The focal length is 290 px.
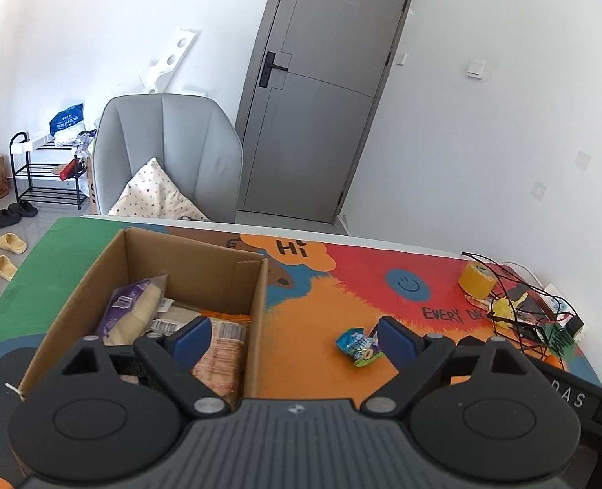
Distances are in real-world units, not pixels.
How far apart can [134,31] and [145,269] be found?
1761 mm

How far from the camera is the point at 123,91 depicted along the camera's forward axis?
53.67 inches

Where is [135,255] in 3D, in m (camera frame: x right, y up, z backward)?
(-0.171, -0.011, -0.267)

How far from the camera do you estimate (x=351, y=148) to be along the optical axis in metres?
1.915

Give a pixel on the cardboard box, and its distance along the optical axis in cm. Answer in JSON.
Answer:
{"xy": [259, 301], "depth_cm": 23.4}

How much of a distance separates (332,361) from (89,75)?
2.017m

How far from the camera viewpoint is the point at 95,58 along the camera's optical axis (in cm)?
117.8

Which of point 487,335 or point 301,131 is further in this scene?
point 301,131

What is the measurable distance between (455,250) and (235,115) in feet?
4.673

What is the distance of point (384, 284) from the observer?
0.477m

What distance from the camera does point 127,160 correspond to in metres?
0.660

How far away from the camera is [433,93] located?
3.994 feet

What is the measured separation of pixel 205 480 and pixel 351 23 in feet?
6.544

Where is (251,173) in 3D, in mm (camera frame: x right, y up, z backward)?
(-326, 469, -1877)

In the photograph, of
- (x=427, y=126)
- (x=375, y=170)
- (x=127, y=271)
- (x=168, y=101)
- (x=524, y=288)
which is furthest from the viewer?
(x=375, y=170)

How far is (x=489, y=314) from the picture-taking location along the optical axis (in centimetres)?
45.9

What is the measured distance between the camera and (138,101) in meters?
0.656

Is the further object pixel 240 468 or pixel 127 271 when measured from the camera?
pixel 127 271
